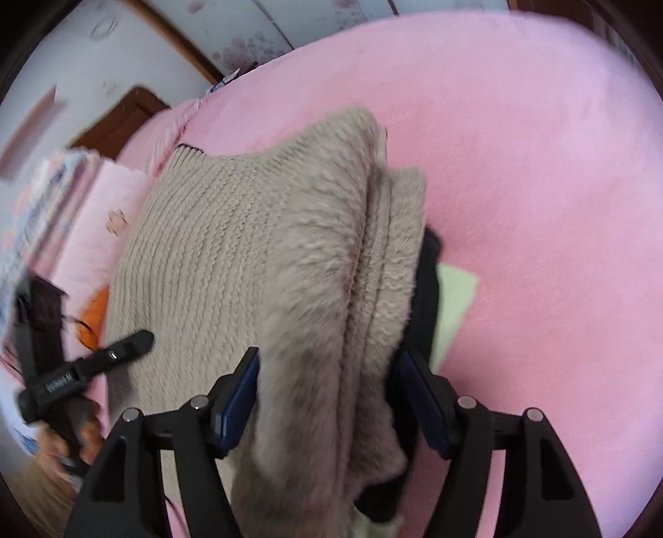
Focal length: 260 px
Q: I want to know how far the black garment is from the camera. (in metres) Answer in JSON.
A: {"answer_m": 0.140}
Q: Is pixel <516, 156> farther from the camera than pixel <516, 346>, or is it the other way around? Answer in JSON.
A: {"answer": "pixel <516, 156>"}
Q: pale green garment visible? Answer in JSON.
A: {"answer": true}
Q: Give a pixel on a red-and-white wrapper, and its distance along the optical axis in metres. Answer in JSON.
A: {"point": null, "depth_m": null}
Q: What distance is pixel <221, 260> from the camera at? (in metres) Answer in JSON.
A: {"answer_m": 0.153}
